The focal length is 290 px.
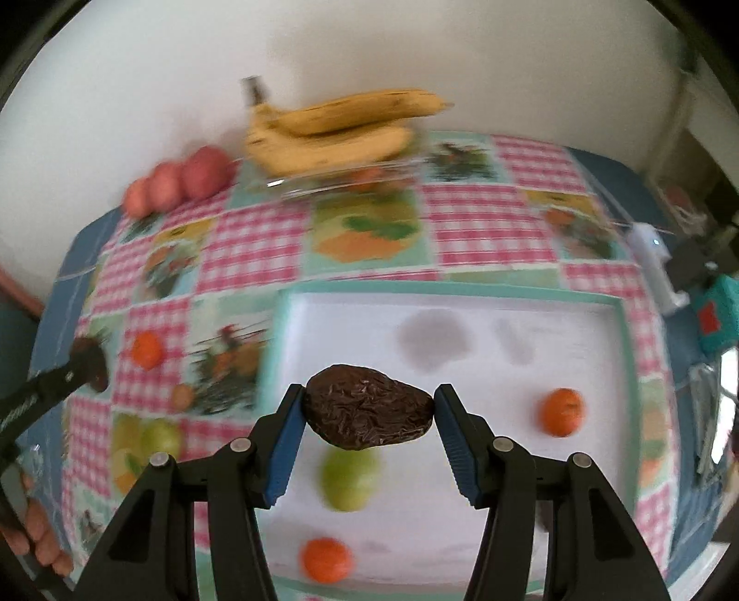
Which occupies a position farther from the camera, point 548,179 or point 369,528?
point 548,179

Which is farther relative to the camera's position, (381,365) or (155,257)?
(155,257)

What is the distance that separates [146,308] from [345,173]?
27.2 cm

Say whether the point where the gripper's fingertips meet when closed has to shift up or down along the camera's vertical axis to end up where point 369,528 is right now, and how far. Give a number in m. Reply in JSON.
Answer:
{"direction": "down", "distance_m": 0.112}

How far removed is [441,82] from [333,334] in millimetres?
350

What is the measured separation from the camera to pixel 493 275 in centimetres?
22.3

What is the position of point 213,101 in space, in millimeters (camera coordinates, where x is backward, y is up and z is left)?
(-275, 311, 223)

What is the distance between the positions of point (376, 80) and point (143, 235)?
403 mm

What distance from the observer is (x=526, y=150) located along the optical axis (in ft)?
1.000

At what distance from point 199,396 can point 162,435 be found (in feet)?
0.173

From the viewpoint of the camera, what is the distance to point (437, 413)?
0.107 metres

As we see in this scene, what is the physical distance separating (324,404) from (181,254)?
11.65 inches

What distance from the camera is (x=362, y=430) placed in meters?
0.103

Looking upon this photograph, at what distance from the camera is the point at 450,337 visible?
0.687 feet

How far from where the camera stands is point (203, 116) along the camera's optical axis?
292 mm

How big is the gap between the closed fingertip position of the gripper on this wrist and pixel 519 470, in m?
0.081

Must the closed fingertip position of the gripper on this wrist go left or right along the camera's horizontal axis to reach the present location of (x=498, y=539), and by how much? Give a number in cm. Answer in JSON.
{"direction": "right", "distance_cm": 2.5}

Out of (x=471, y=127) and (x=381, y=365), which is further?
(x=471, y=127)

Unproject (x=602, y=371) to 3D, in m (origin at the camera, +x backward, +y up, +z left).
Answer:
(-0.180, -0.046, -0.203)

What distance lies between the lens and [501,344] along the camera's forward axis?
20.2 centimetres

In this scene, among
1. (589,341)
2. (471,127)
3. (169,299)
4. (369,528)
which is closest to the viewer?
(369,528)

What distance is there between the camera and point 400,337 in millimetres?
214

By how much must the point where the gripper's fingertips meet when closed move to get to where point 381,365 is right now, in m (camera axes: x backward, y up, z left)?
(-0.078, 0.001, -0.009)

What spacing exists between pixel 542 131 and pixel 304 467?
524 mm

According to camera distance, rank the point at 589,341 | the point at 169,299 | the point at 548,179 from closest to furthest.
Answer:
the point at 589,341
the point at 169,299
the point at 548,179

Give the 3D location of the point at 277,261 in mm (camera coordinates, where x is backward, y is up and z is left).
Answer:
(-255, 53, 86)

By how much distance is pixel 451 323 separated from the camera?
214 mm
